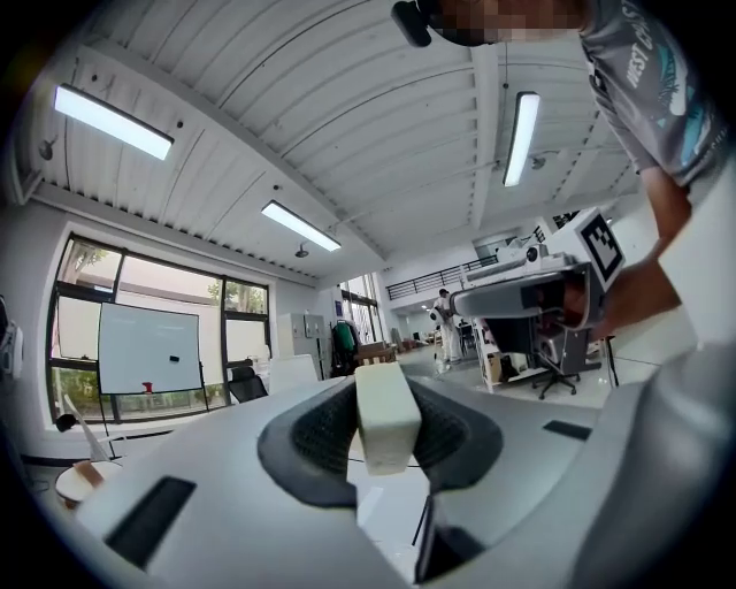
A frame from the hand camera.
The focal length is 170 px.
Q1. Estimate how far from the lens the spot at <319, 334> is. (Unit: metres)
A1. around 3.384 metres

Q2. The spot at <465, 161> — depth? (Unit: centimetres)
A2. around 161.1 centimetres

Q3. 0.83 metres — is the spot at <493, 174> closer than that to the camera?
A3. no

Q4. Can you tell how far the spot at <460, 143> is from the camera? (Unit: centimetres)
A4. around 137.5 centimetres

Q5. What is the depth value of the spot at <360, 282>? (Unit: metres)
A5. around 5.235 metres

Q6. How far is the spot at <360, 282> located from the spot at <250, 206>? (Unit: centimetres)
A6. around 376.9 centimetres

